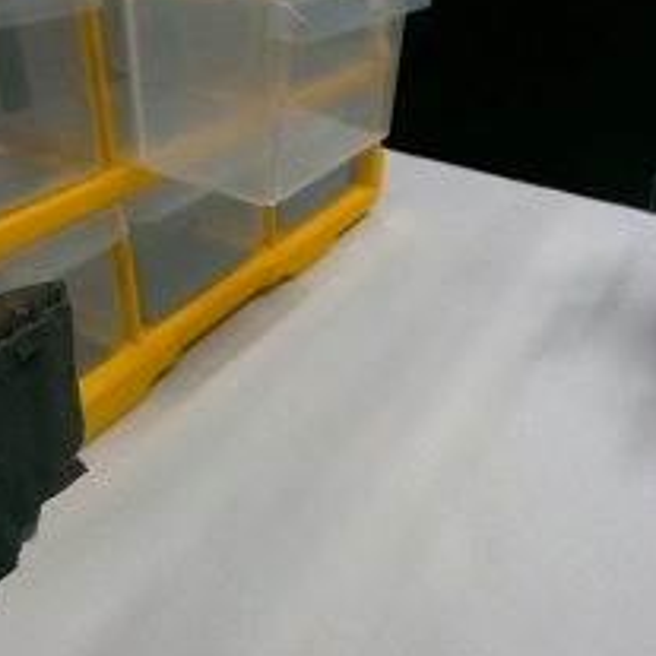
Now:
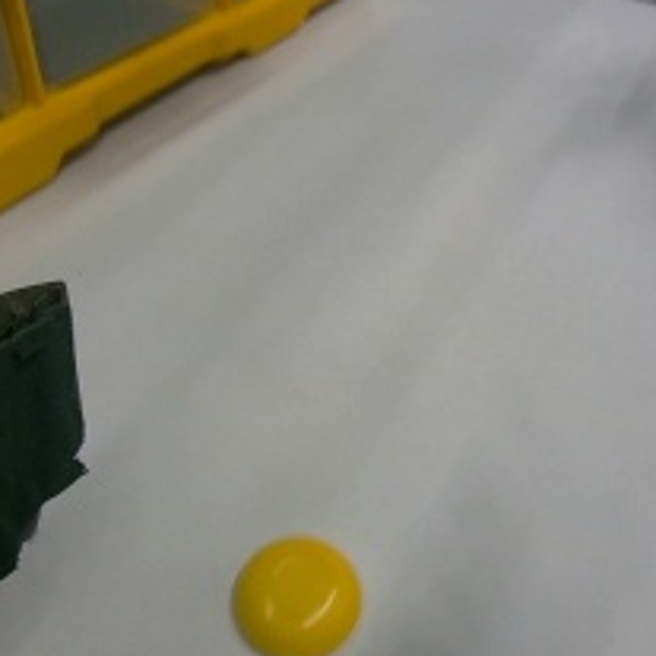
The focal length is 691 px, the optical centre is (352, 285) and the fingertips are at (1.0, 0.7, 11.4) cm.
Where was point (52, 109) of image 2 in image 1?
[147, 344]
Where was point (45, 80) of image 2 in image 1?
[143, 322]
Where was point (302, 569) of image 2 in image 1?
out of view
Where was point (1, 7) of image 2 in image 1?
[118, 277]
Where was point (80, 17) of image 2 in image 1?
[166, 265]
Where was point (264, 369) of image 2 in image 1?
[305, 555]
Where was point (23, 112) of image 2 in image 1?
[126, 349]
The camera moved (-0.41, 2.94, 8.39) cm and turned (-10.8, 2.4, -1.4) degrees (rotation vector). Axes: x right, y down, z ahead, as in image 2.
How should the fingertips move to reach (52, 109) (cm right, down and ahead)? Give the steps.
In image 1: (147, 344)
Lens distortion: small
Without the rotation = (147, 344) rotated by (10.8, -2.4, 1.4) degrees = (115, 208)
Disparity in y = 208 − 109 = 99 px
Pixels from centre = 208 − 285 = -77 px
Depth = (focal length × move down − pixels from centre × move ahead) ÷ disparity = (691 × 2.94 − (-77) × 8.39) ÷ 99 = (2031.54 − (-646.03)) ÷ 99 = 2677.57 ÷ 99 = 27.0 cm
Right of the camera ≈ -11.9 cm
Down from the camera ≈ -7.0 cm
From the fingertips = (right, down, depth) − fingertips = (-11.9, -7.0, 27.0) − (1.0, 0.7, 11.4) = (-12.9, -7.7, 15.6) cm
Between the fingers? no
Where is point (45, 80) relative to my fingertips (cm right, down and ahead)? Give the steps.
In image 1: (143, 322)
Lens distortion: small
Without the rotation = (143, 322) rotated by (10.8, -2.4, 1.4) degrees = (110, 185)
Disparity in y = 185 − 80 = 105 px
Pixels from centre = 185 − 285 = -100 px
Depth = (focal length × move down − pixels from centre × move ahead) ÷ disparity = (691 × 2.94 − (-100) × 8.39) ÷ 105 = (2031.54 − (-839)) ÷ 105 = 2870.54 ÷ 105 = 27.3 cm
Right of the camera = (x − centre x) × depth ÷ focal length = (45 − 352) × 27.3 ÷ 691 = -12.1 cm
Down from the camera = (y − centre y) × depth ÷ focal length = (80 − 285) × 27.3 ÷ 691 = -8.1 cm
From the fingertips = (right, down, depth) − fingertips = (-12.1, -8.1, 27.3) − (1.0, 0.7, 11.4) = (-13.1, -8.8, 15.9) cm
Between the fingers? no
